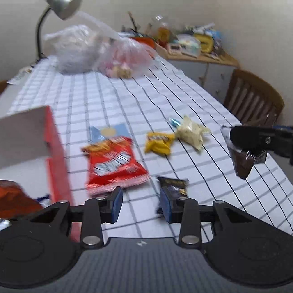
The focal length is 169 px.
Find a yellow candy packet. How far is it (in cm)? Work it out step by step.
Position in the image: (158, 144)
Opposite edges: (145, 141), (171, 145)
Apparent size = √((171 − 145)² + (145 − 141)²) = 26 px
Actual size ≈ 5.3 cm
Depth = focal length × actual size ÷ apparent size = 169 × 5.3 ÷ 26 = 34.4 cm
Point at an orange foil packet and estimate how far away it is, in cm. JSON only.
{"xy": [7, 198], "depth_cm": 16.1}
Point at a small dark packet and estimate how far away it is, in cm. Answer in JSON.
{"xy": [173, 184], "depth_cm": 27.0}
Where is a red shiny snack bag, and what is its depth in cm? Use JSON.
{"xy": [115, 165], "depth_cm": 26.7}
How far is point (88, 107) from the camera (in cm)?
43.8
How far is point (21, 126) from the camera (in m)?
0.240
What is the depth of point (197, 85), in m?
0.592
